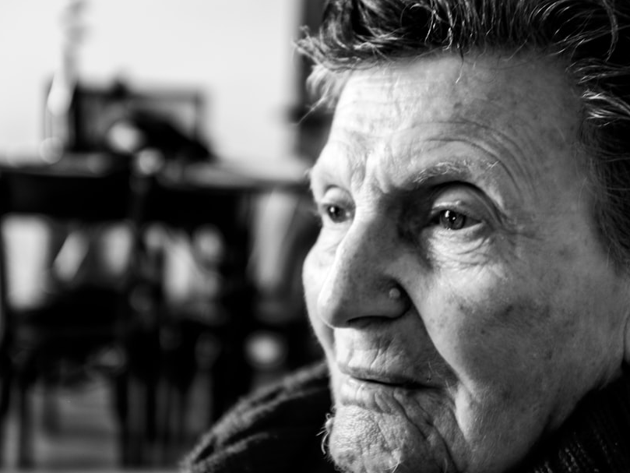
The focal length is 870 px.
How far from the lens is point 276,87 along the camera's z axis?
592 cm

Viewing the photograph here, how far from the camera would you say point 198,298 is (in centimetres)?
485

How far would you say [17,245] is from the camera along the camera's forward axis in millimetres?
5338

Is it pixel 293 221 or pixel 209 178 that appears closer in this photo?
pixel 209 178

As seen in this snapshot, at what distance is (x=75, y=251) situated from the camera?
17.0 feet

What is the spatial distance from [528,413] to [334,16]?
1.44ft

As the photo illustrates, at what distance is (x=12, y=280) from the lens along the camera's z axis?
5.26m

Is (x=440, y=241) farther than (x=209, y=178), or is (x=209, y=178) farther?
(x=209, y=178)

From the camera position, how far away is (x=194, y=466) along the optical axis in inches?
39.6

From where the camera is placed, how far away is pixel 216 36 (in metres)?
5.93

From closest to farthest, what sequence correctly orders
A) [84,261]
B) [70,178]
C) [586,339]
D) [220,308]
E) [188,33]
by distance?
[586,339] < [70,178] < [220,308] < [84,261] < [188,33]

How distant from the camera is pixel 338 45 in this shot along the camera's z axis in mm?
875

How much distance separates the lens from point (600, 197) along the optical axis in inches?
29.6

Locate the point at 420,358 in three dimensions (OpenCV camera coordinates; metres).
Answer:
(0.09, 0.11, 0.77)

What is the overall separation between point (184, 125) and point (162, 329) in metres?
1.76

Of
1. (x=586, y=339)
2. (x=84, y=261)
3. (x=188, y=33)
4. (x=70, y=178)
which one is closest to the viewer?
(x=586, y=339)

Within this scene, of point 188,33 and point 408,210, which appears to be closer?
point 408,210

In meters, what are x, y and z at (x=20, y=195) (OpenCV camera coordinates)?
(-0.89, -0.13, 2.69)

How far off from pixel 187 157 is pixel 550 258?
2.38 metres

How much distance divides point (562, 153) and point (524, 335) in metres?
0.16

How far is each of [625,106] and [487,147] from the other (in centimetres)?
12

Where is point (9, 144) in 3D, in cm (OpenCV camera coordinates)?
(-191, -58, 557)

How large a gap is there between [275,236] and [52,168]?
121 inches
